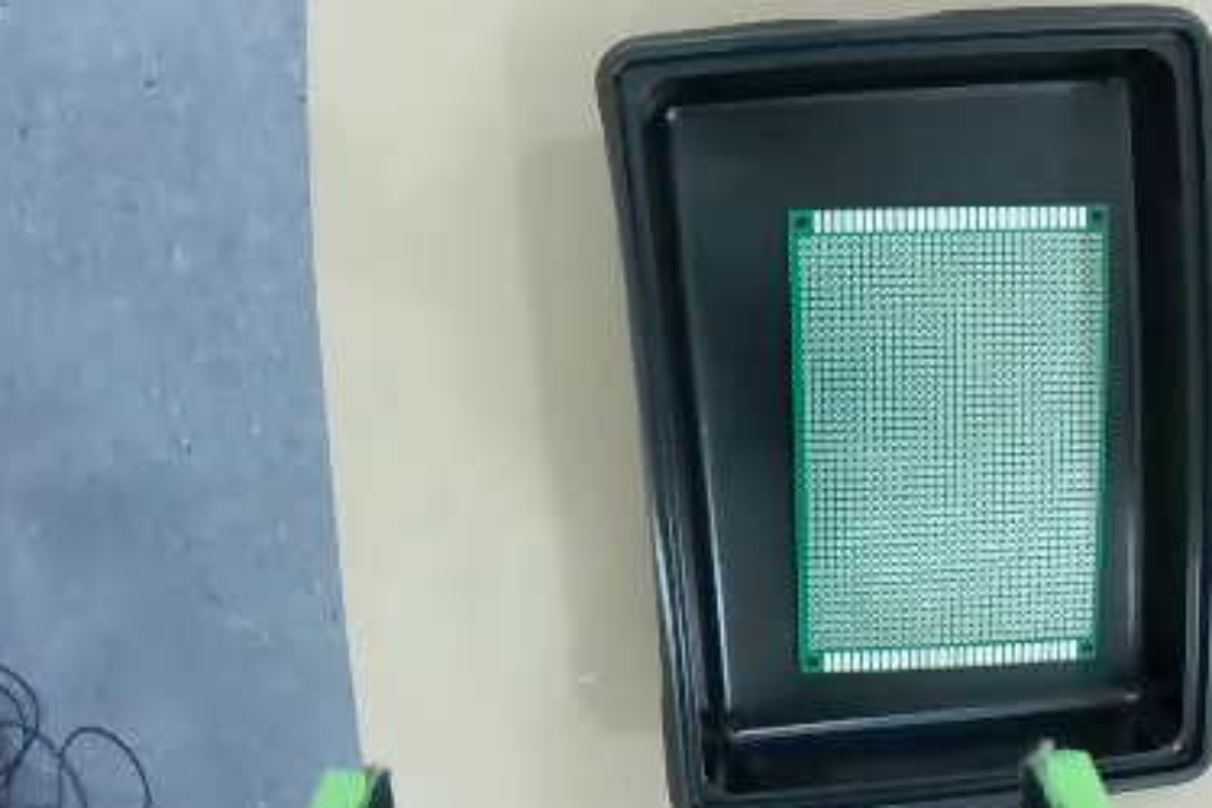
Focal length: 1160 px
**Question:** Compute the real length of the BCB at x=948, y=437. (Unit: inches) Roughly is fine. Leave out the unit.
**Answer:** 5

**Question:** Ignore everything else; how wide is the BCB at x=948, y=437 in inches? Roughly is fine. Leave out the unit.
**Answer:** 3

